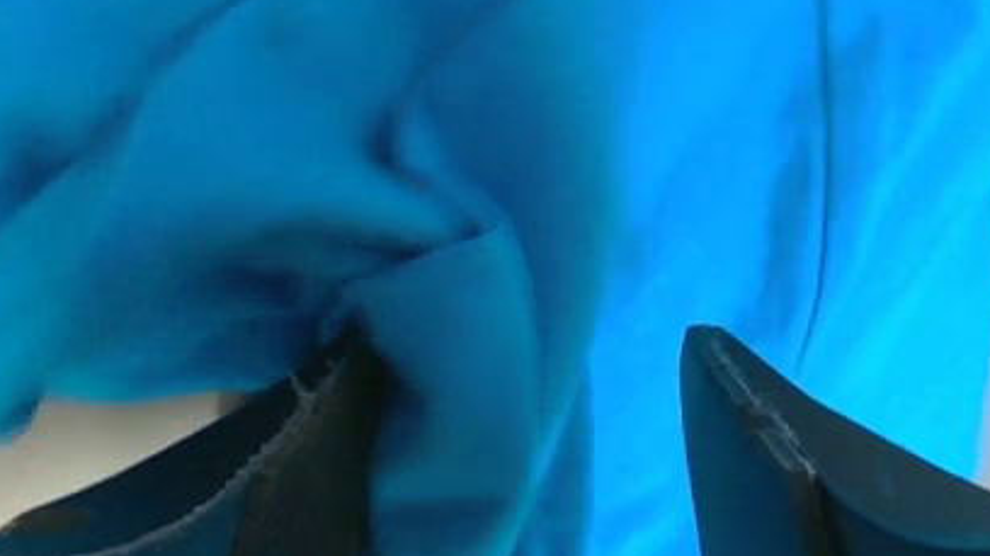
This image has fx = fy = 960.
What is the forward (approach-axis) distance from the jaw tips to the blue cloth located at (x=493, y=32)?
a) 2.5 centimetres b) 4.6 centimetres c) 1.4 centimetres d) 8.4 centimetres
a
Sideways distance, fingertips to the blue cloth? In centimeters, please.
Left by 0.5 centimetres
